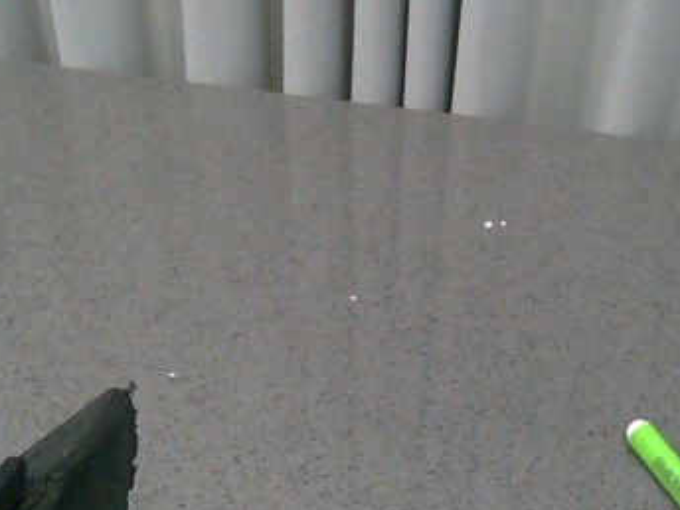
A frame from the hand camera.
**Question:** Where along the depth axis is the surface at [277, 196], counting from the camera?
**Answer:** Roughly 60.4 centimetres

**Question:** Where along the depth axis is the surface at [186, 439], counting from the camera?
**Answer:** Roughly 40.0 centimetres

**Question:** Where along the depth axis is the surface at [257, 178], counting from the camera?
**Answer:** Roughly 62.9 centimetres

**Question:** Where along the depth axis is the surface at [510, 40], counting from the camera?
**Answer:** Roughly 69.4 centimetres

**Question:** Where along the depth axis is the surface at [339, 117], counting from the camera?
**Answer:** Roughly 73.4 centimetres

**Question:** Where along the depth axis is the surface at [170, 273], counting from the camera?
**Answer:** Roughly 51.8 centimetres

